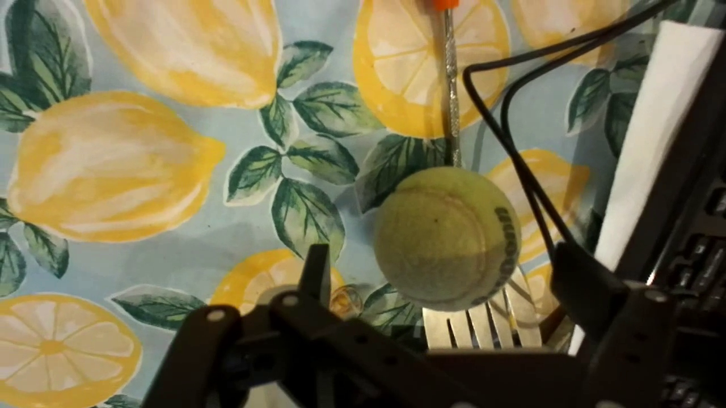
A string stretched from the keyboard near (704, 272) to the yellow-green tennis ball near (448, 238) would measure 18 cm.
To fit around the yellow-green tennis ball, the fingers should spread 6 cm.
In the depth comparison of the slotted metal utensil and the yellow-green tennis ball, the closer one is the yellow-green tennis ball.
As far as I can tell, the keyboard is 24 cm from the camera.
